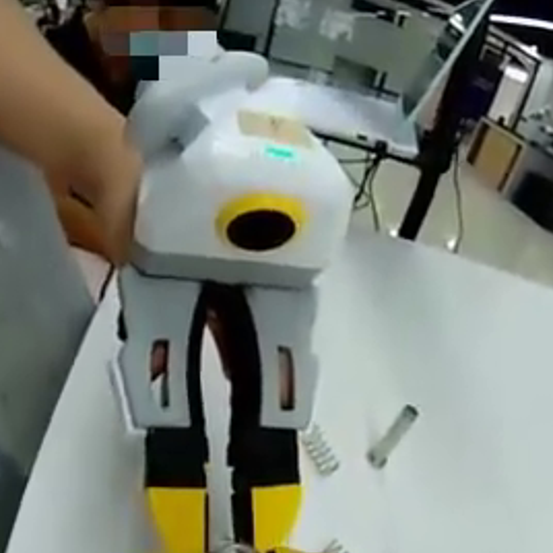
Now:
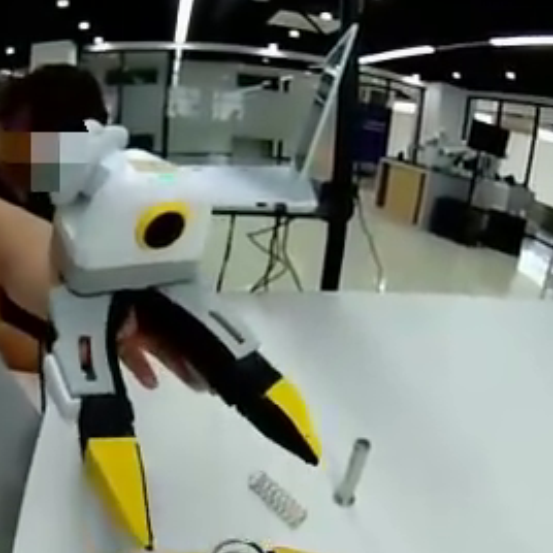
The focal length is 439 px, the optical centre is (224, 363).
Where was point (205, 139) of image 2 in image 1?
[308, 52]
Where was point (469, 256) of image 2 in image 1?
[544, 240]
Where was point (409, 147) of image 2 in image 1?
[511, 114]
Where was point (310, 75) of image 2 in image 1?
[428, 17]
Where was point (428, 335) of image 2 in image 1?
[491, 311]
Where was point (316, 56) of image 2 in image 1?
[439, 1]
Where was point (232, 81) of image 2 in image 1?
[346, 3]
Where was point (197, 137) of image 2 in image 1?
[300, 48]
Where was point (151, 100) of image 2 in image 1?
[261, 3]
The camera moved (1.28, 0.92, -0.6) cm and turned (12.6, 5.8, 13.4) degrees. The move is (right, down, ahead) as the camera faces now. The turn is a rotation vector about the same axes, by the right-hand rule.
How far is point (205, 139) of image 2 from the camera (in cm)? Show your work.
Match in image 1: (308, 52)
Lens distortion: too large to triangulate
Estimated depth ≈ 518.5 cm
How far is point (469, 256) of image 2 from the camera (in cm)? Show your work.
Match in image 1: (544, 240)
Lens distortion: too large to triangulate
Estimated depth ≈ 416.8 cm
